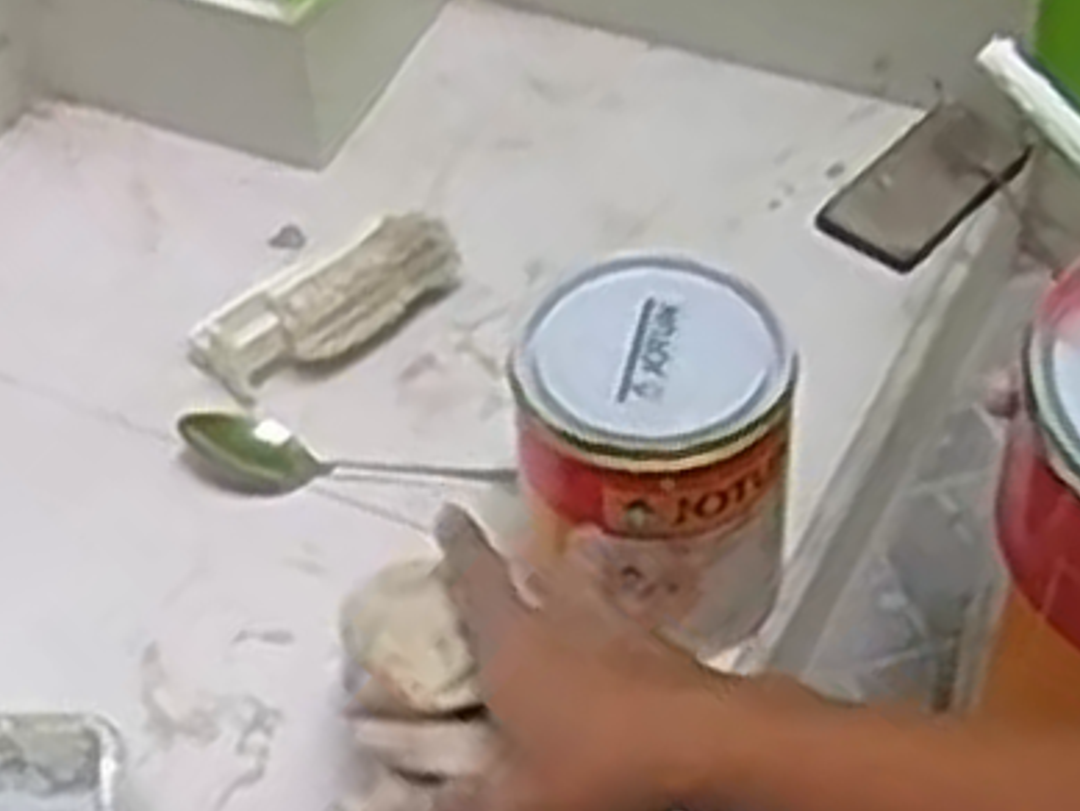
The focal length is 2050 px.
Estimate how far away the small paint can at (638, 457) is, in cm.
83.3
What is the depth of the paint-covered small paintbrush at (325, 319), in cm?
96.0
